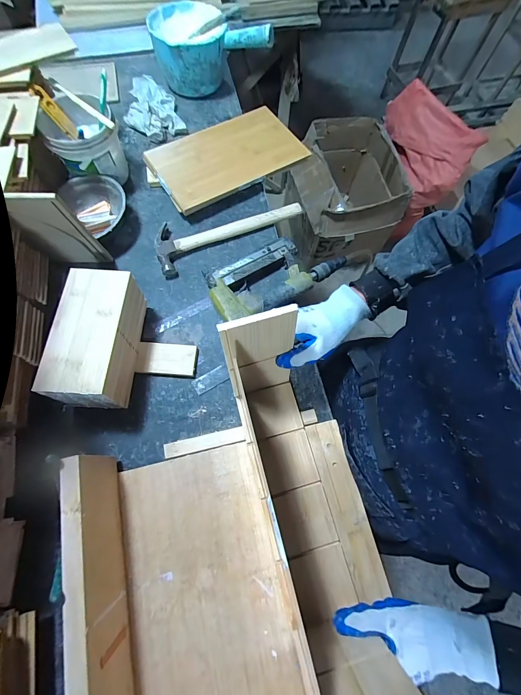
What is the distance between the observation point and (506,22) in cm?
140.4

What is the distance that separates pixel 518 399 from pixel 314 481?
0.311 m

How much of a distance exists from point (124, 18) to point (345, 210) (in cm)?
91.7

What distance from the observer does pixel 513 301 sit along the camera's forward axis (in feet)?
0.625

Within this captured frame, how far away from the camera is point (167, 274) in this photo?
0.543 meters

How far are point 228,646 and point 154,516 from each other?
0.173 m

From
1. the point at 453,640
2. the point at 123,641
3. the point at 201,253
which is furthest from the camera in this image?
the point at 201,253

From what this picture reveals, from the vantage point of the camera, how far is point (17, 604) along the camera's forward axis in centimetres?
35.6

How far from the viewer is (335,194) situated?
1.194m

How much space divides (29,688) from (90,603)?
5.69 inches

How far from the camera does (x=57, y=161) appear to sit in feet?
1.815

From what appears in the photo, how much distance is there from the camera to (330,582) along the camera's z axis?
390mm

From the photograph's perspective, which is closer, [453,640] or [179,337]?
[453,640]

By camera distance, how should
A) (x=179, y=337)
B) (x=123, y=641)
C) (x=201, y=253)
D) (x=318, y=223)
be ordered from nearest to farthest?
(x=123, y=641) → (x=179, y=337) → (x=201, y=253) → (x=318, y=223)

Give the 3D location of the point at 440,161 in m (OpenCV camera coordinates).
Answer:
(0.710, -0.734, 1.195)

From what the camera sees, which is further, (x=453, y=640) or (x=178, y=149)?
(x=178, y=149)

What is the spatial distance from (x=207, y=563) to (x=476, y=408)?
37.7cm

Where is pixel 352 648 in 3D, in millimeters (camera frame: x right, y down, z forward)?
(93, 305, 314)

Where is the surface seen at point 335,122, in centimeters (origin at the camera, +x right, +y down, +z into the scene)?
(30.9, -92.1, 124.1)

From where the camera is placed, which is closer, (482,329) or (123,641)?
(482,329)

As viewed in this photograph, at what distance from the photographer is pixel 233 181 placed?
1.953 ft

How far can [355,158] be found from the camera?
140.4 cm

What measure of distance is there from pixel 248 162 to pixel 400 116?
98.7 centimetres
